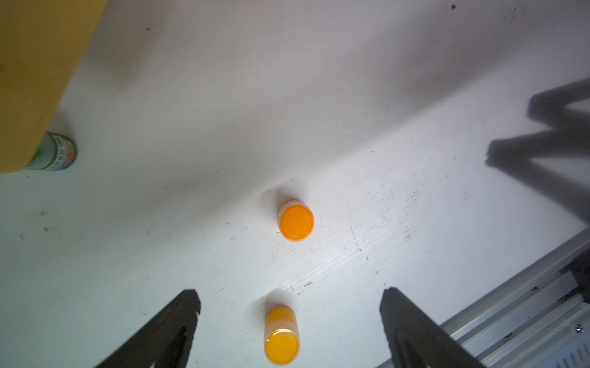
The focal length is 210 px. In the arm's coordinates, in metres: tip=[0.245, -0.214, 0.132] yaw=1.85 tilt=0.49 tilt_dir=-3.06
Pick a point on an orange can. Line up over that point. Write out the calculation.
Orange can: at (281, 337)
Going straight down, the gripper lands at: (279, 233)
Offset right in the image ≈ 0.000 m
Offset up in the image ≈ -0.080 m
Image right, in the arm's axes = (cos(yaw), sin(yaw)) = (cos(1.85), sin(1.85)) = (-0.276, 0.961)
Image up, in the arm's axes = (-sin(yaw), cos(yaw)) = (-0.961, -0.276)
Move = offset right · image right + offset up · image up = 0.000 · (-0.276, 0.961) + (-0.080) · (-0.961, -0.276) = (0.077, 0.022) m
Goal = tip + move = (0.245, -0.214) + (0.077, 0.022) = (0.322, -0.192) m
Length of the move = √(0.077² + 0.022²) = 0.080 m
Lined up before the move (within 0.02 m)? 0.080 ≥ 0.02, so no
